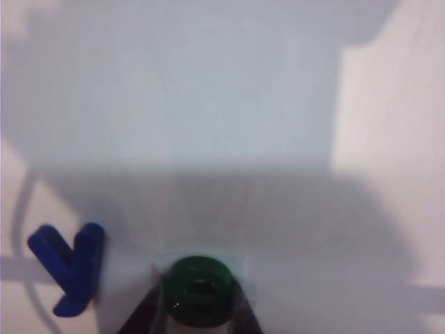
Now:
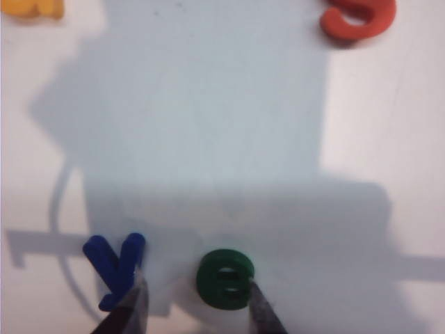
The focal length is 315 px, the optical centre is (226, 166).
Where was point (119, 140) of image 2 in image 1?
[65, 107]
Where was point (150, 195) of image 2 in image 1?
[108, 177]
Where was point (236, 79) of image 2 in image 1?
[209, 24]
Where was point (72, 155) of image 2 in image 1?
[9, 127]
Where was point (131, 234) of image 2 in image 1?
[87, 224]
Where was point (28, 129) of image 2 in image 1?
out of view
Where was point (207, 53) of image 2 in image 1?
out of view
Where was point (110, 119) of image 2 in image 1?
[52, 79]
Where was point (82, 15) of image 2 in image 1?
out of view
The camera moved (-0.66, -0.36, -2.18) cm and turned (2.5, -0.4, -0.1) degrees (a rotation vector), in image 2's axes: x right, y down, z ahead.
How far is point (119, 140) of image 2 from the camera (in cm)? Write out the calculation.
Same point in image 1: (65, 107)
Lens distortion: small
With the camera's turn undone = (65, 107) rotated by (-2.5, 0.4, 0.1) degrees = (69, 121)
Disparity in x = 69 − 119 = -50 px
Pixels from centre = 69 − 226 = -157 px
Depth = (focal length × move right − pixels from centre × move ahead) / disparity = (315 × (-0.66) − (-157) × (-2.18)) / (-50) = (-207.9 − 342.26) / (-50) = -550.16 / (-50) = 11.0 cm
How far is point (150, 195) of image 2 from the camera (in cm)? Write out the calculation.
Same point in image 1: (108, 177)
Lens distortion: small
With the camera's turn undone = (108, 177) rotated by (-2.5, 0.4, 0.1) degrees = (110, 191)
Disparity in x = 110 − 150 = -40 px
Pixels from centre = 110 − 226 = -116 px
Depth = (focal length × move right − pixels from centre × move ahead) / disparity = (315 × (-0.66) − (-116) × (-2.18)) / (-40) = (-207.9 − 252.88) / (-40) = -460.78 / (-40) = 11.5 cm
